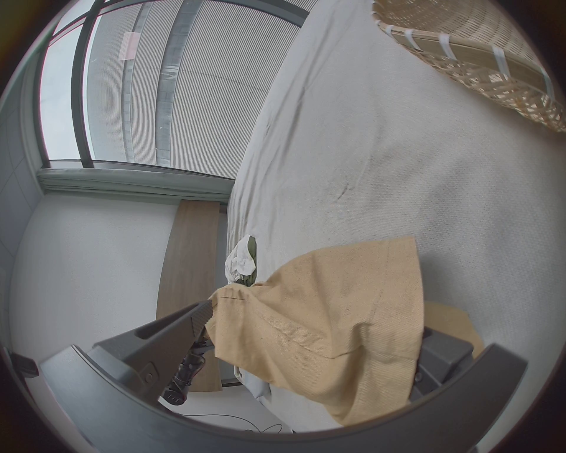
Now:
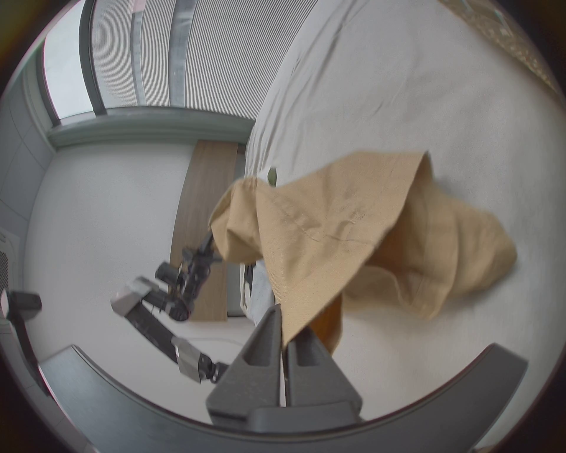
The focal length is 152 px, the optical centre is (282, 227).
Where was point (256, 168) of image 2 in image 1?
[237, 233]
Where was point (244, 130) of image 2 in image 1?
[225, 191]
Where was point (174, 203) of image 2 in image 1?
[158, 265]
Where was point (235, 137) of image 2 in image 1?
[218, 197]
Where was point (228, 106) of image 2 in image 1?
[211, 166]
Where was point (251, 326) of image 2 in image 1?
[248, 391]
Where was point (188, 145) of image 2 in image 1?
[172, 205]
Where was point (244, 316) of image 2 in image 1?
[239, 382]
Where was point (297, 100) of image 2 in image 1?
[269, 170]
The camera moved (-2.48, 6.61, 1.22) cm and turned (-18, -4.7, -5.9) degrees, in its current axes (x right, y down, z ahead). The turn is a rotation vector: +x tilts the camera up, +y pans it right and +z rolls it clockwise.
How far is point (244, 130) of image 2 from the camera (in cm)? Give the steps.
Same point in image 1: (225, 191)
Lens distortion: too large to triangulate
Depth ≈ 119.5 cm
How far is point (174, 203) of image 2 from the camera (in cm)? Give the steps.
Same point in image 1: (158, 265)
Lens distortion: too large to triangulate
Depth ≈ 101.2 cm
